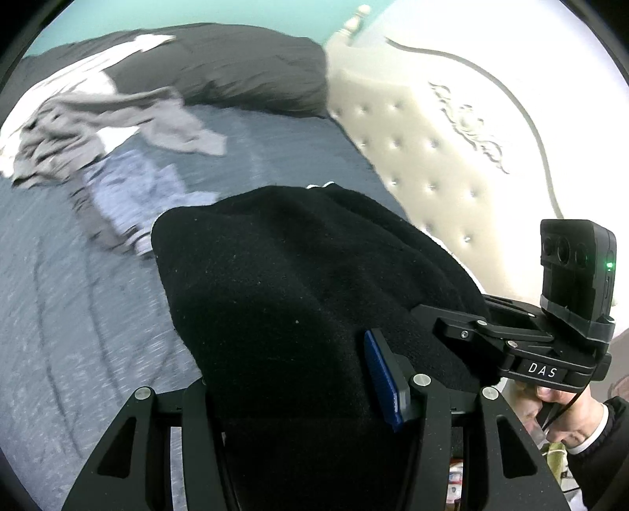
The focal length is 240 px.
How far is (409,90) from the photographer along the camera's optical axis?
62.2cm

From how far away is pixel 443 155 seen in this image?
0.618 m

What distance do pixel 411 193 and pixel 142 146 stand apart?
0.797m

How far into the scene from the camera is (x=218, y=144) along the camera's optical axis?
0.518 meters

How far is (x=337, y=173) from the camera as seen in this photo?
2.293ft

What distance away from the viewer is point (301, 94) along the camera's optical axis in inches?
26.19

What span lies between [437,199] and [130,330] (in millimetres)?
828

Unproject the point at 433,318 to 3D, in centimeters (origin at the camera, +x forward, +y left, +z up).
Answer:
(12.7, -7.0, -3.2)

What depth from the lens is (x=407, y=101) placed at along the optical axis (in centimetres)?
63.8

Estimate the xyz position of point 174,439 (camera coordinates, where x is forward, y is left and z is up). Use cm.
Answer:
(19.1, 16.5, -20.6)

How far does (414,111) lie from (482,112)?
237 millimetres

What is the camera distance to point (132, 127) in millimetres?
385

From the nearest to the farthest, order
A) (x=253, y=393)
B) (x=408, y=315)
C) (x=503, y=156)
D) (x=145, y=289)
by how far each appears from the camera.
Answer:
(x=253, y=393)
(x=408, y=315)
(x=145, y=289)
(x=503, y=156)

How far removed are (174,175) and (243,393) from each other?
45.4 cm

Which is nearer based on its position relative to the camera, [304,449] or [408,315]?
[304,449]

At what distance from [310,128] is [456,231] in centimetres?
60.3

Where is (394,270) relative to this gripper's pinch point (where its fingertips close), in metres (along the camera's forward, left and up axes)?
(0.016, -0.051, 0.031)

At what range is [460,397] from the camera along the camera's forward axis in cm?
6.3

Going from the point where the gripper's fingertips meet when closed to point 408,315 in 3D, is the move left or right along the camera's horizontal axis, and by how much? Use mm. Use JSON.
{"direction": "right", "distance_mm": 53}

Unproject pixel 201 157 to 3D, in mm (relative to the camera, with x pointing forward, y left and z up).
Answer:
(477, 262, 249)

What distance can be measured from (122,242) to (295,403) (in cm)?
37.1

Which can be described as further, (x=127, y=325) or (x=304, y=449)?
(x=127, y=325)

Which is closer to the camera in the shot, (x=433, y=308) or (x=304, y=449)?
(x=304, y=449)

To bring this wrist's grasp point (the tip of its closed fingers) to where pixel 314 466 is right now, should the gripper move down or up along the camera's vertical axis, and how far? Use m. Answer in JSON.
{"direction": "down", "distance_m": 0.025}

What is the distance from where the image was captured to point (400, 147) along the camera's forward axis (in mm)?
715

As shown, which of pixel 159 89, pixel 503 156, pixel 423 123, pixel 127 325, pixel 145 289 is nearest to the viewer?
pixel 127 325

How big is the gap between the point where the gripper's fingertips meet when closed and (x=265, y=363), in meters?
0.057
